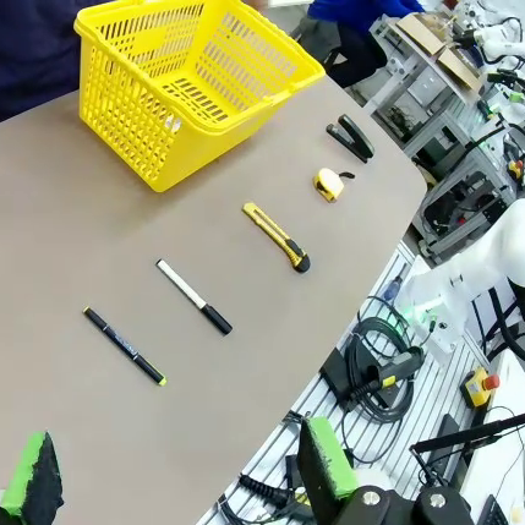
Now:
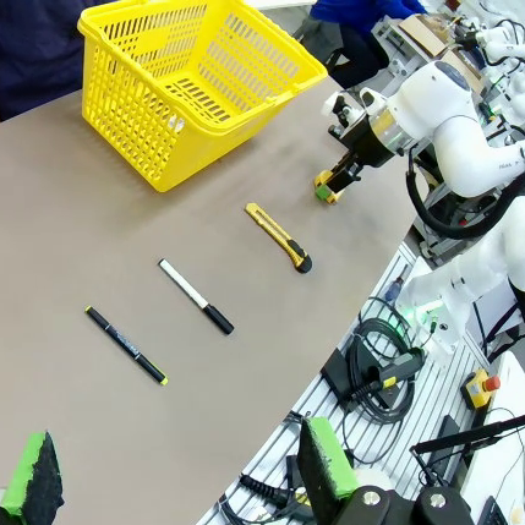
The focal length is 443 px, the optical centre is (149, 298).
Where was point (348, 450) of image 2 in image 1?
[347, 450]
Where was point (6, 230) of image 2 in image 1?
[4, 231]
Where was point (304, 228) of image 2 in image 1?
[302, 227]
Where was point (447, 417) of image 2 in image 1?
[446, 416]
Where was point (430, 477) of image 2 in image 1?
[429, 476]
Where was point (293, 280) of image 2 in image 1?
[291, 280]
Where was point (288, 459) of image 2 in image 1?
[287, 459]
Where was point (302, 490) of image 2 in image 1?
[302, 489]
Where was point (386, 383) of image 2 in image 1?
[385, 382]
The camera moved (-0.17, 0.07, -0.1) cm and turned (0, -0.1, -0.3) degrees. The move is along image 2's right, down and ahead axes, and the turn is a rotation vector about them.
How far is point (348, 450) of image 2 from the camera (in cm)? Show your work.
In image 1: (347, 450)
Lens distortion: too large to triangulate
Estimated depth ≈ 74.7 cm
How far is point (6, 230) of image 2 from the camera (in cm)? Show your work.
In image 1: (4, 231)
Lens distortion: too large to triangulate
Estimated depth ≈ 55.3 cm
